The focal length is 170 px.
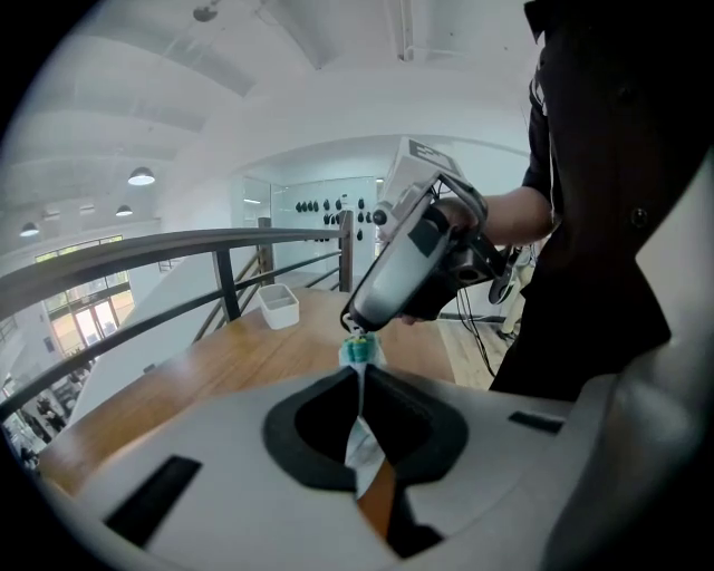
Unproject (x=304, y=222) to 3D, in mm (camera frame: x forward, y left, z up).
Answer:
(4184, 1434, 1599)

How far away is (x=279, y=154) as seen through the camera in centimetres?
195.4

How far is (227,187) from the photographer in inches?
96.88

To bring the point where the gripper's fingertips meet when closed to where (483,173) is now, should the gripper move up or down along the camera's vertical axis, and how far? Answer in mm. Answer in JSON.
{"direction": "up", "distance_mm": 1340}

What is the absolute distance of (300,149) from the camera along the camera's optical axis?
189.8cm

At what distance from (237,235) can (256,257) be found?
2061 millimetres

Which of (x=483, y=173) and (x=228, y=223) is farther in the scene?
(x=228, y=223)

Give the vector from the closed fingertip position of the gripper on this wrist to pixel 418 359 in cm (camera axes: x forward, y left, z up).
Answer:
(21.9, -12.2, -11.2)

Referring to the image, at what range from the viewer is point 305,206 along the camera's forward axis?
4060 mm

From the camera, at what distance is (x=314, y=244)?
13.893 feet

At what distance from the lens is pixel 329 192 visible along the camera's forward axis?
382.9 cm

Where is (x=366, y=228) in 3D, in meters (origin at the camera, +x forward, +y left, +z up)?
(3.863, -0.196, 1.301)

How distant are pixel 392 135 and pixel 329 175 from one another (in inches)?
97.22

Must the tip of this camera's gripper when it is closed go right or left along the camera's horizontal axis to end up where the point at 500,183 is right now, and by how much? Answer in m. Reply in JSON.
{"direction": "right", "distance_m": 1.682}

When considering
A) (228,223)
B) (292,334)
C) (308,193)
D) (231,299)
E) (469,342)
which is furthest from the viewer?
(308,193)

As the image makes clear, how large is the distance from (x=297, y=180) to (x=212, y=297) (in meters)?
4.352

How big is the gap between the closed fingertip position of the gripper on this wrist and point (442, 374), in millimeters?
264

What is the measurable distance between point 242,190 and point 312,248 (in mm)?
2142

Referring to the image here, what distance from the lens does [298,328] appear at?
44.6cm

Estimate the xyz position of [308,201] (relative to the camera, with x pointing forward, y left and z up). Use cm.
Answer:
(400.2, 128.7, 211.5)

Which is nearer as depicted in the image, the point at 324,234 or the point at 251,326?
the point at 251,326

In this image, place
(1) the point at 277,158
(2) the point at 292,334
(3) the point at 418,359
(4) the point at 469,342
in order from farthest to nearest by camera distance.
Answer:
(1) the point at 277,158 > (4) the point at 469,342 > (2) the point at 292,334 > (3) the point at 418,359

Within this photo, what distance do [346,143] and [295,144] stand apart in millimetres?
716

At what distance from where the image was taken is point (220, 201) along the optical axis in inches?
100.61

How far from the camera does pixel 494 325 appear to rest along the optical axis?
1990mm

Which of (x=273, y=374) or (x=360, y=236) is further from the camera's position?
(x=360, y=236)

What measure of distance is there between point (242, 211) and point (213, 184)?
87.8 cm
